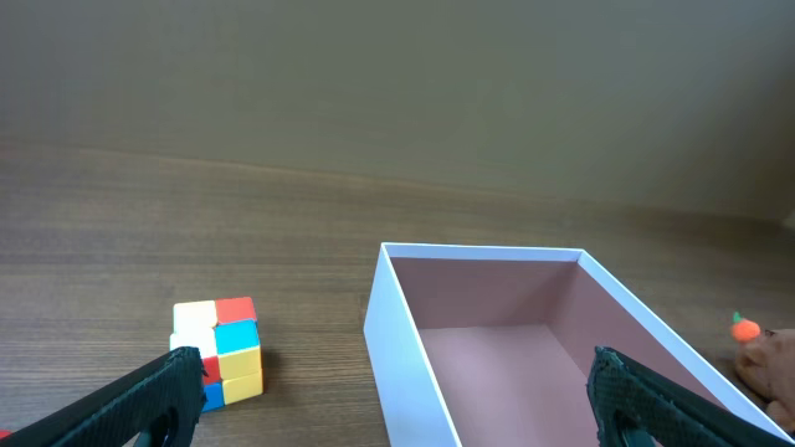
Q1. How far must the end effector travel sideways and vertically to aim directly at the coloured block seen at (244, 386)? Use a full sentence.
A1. To point right at the coloured block seen at (244, 386), I need to shift 0.100 m left and 0.137 m down.

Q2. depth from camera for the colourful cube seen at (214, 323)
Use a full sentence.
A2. From where the picture was taken, the colourful cube seen at (214, 323) is about 0.252 m away.

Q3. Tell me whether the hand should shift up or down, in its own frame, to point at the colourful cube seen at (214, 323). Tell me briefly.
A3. Shift down.

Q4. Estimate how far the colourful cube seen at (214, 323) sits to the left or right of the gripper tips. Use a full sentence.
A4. The left-right offset of the colourful cube seen at (214, 323) with respect to the end effector is 0.115 m left.

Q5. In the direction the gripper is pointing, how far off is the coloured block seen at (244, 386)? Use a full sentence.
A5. The approach depth from the fingertips to the coloured block seen at (244, 386) is about 0.116 m.

